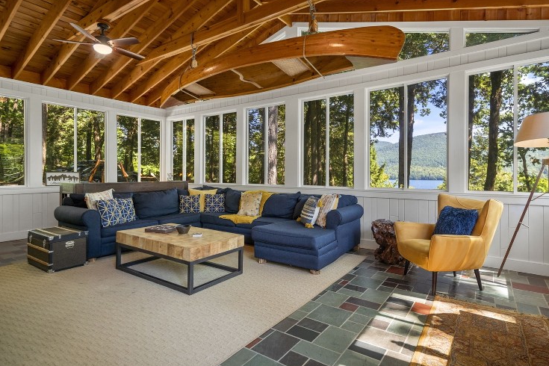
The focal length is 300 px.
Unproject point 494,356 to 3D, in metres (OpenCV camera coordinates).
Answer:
(1.45, 1.14, 1.96)

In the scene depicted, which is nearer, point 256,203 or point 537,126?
point 537,126

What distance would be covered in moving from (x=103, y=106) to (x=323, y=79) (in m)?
4.86

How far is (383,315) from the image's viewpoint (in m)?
2.53

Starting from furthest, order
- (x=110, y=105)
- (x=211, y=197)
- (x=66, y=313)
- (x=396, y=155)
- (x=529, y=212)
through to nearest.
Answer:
(x=110, y=105) → (x=211, y=197) → (x=396, y=155) → (x=529, y=212) → (x=66, y=313)

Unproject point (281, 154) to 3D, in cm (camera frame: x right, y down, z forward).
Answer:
(14, -56, 609)

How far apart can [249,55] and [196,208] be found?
3.39 meters

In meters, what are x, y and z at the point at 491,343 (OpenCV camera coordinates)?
(1.54, 1.14, 2.11)

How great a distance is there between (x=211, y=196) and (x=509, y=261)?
184 inches

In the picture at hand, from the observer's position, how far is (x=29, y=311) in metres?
2.60

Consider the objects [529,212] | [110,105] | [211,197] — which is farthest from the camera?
[110,105]

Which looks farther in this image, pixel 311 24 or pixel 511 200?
pixel 511 200

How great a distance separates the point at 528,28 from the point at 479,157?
65.9 inches

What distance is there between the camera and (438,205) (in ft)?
12.4

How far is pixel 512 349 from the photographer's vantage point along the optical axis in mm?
2046

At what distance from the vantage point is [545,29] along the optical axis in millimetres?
3625

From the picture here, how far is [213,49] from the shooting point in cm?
556

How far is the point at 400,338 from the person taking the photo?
2175 millimetres

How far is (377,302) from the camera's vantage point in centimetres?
278

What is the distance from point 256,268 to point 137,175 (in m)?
4.97

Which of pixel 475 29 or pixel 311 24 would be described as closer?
pixel 311 24

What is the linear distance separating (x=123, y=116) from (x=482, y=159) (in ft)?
23.9

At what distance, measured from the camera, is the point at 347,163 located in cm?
523
